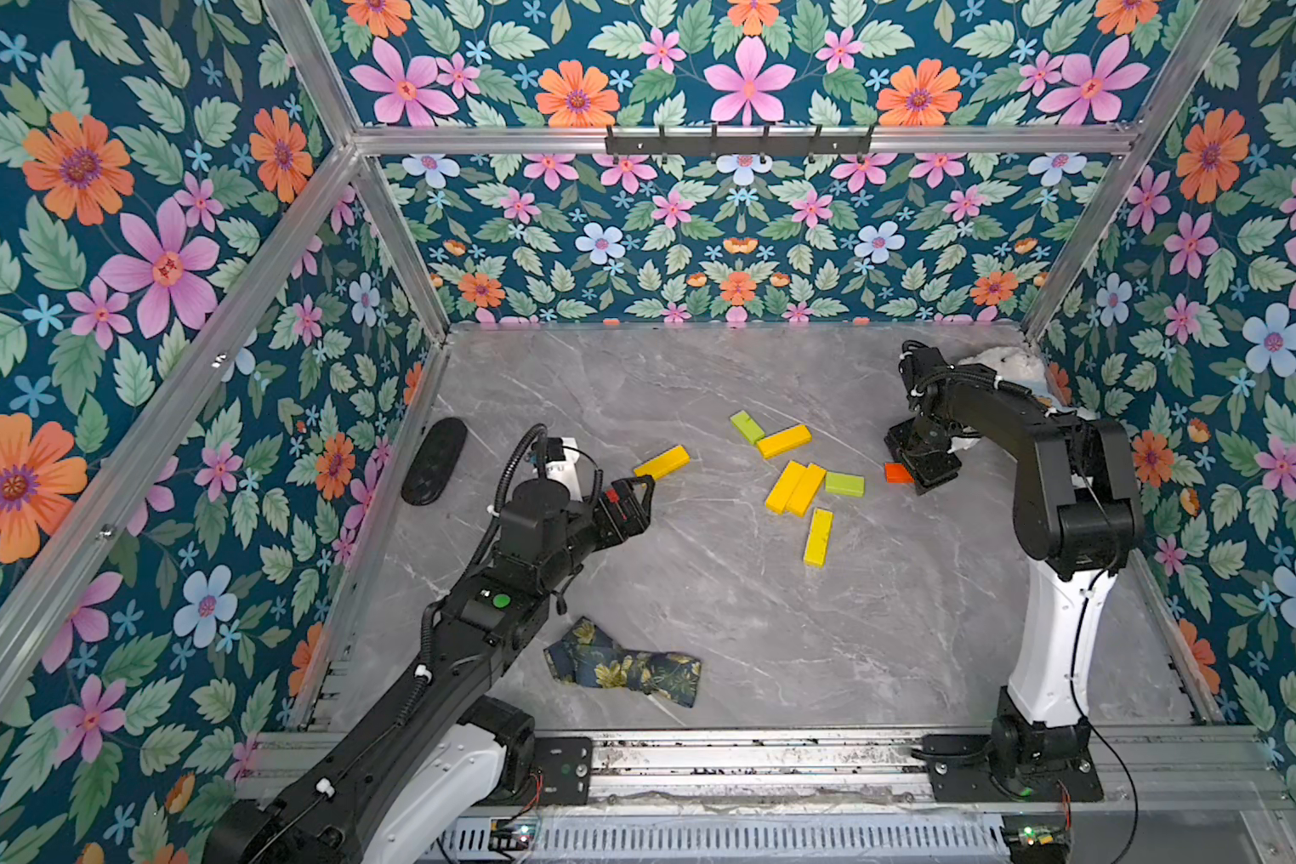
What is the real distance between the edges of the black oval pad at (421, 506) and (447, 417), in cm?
16.7
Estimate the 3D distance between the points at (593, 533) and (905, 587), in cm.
47.4
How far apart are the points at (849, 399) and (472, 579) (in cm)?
73.0
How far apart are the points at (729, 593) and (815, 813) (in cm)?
27.9
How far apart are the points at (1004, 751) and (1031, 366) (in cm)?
59.3
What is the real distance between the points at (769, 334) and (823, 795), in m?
0.757
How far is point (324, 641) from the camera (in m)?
0.901
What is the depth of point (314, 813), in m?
0.417
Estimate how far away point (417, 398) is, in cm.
117.9
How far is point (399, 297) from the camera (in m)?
1.143
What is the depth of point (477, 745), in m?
0.621
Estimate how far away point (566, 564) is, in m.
0.669
